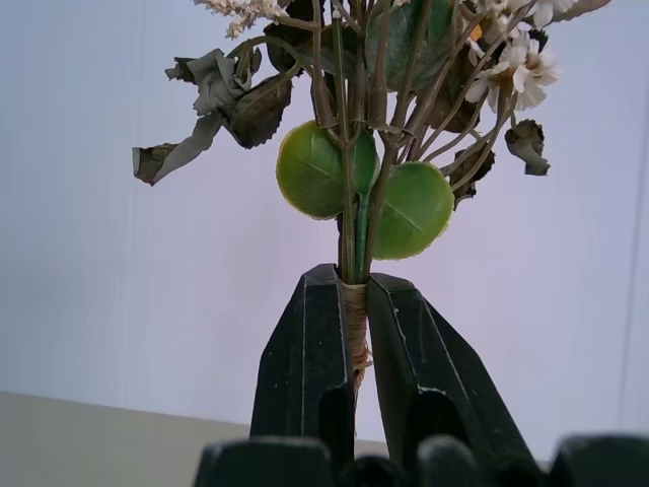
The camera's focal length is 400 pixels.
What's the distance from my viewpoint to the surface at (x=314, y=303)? 7.8 centimeters
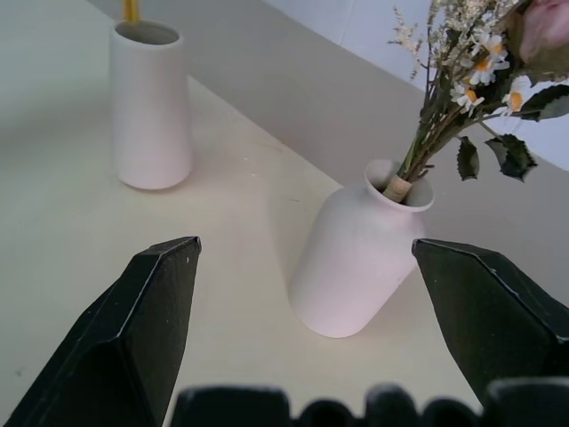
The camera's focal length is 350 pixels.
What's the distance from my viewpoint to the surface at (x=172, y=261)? 8.0 centimeters
